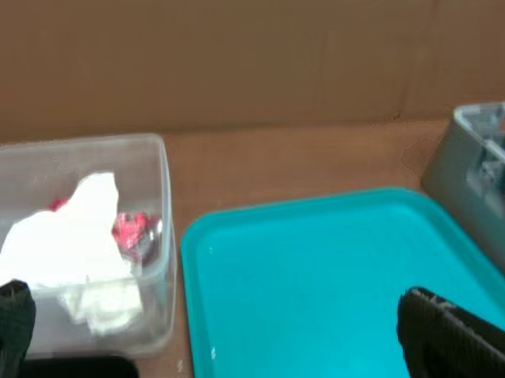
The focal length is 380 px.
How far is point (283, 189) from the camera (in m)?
0.498
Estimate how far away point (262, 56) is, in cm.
54.1
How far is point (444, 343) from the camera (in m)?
0.078
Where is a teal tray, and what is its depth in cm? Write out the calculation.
Pixel: (302, 267)
Edge pixels: (186, 292), (504, 278)
Size in the image = √((504 - 186)² + (292 - 278)²) = 318 px
Physical size ≈ 31.0 cm
Depth = focal length · physical size / size in the image = 380 · 31.0 / 318 = 37.0 cm
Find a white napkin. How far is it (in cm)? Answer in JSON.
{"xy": [59, 252], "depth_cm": 37.2}
